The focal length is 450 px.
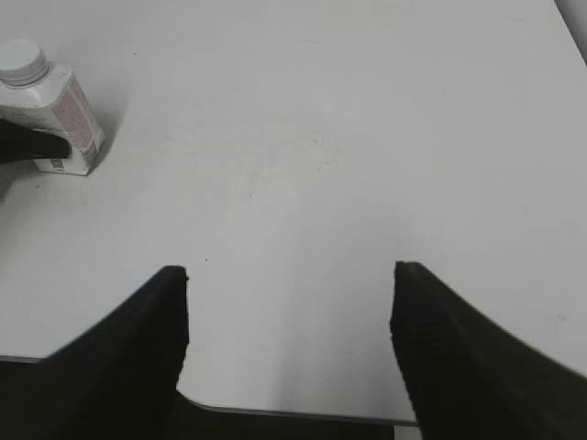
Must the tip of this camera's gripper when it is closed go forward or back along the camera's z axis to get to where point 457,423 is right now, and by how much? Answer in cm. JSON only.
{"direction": "back", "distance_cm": 4.0}

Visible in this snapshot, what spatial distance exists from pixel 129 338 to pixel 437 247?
345 millimetres

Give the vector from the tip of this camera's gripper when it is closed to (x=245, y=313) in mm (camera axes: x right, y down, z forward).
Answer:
(-39, 63, 238)

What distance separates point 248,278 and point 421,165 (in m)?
0.206

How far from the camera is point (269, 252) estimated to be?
392mm

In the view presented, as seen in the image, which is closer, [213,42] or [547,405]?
[547,405]

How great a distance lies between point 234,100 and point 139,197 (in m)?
0.159

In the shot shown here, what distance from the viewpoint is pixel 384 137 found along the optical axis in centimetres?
47.2

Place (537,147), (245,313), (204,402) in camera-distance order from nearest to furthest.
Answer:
(204,402) < (245,313) < (537,147)

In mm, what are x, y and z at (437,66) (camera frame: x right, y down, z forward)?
(170, -163, 540)

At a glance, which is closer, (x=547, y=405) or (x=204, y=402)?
(x=547, y=405)

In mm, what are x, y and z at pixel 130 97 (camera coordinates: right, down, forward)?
(-189, -122, 520)

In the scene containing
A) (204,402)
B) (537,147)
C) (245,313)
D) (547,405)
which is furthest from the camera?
(537,147)

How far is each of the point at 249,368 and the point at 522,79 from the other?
0.437 meters

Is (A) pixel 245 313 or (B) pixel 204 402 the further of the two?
(A) pixel 245 313

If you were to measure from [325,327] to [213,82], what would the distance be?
32.3 centimetres

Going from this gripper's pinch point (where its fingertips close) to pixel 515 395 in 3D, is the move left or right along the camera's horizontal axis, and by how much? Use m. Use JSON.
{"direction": "right", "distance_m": 0.032}

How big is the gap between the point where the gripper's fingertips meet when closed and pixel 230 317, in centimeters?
25.0

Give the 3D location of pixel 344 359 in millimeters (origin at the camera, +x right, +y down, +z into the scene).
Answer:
(36, 116, 336)

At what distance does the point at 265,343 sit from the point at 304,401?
2.00 inches

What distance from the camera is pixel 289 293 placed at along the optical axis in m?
0.369

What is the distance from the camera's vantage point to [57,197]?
1.425 feet

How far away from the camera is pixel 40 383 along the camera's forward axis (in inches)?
2.74

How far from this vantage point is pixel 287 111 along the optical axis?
501 millimetres

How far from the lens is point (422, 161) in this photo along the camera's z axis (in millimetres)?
451

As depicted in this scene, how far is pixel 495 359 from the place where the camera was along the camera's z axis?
75mm

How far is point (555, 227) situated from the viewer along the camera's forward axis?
400 mm
